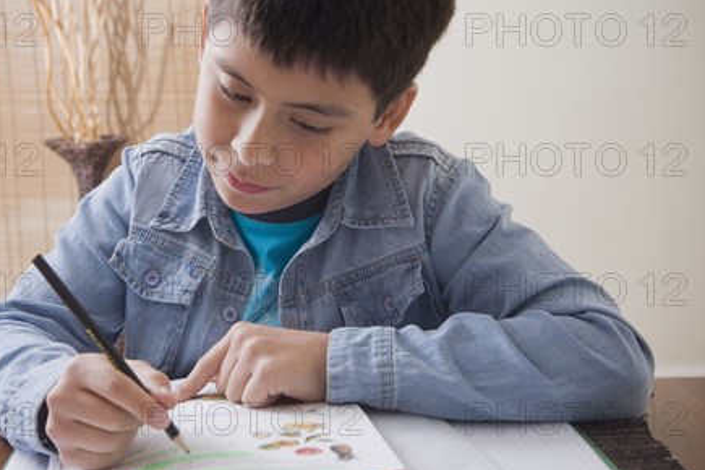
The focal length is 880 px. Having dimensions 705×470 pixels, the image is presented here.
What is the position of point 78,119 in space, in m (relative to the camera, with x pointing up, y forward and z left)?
(0.31, 2.29, 0.72)

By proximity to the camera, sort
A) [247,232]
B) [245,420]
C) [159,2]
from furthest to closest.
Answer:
[159,2]
[247,232]
[245,420]

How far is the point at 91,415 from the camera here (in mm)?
655

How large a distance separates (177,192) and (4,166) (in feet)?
5.39

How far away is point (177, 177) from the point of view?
1011 mm

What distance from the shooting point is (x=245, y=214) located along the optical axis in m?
1.02

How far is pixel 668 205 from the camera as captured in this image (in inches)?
103

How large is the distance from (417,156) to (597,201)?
1677 mm

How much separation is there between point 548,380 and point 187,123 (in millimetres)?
1822

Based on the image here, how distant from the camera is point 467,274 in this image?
3.18 ft

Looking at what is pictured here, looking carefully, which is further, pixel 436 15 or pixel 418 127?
pixel 418 127

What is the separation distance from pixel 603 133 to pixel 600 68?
0.18 m

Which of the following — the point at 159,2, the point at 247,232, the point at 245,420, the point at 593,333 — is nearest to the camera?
the point at 245,420

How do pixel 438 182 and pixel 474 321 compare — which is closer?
pixel 474 321

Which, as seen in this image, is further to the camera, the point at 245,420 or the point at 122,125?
the point at 122,125

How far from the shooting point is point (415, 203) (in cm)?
101

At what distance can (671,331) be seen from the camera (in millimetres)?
2704

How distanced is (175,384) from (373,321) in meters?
0.27

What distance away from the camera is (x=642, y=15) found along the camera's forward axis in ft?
8.23

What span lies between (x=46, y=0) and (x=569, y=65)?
57.5 inches

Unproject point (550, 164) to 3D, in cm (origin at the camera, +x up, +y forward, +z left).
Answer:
(20, 258, -57)

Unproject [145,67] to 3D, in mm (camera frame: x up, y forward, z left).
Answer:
(466, 2406, 576)

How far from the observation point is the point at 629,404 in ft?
2.65
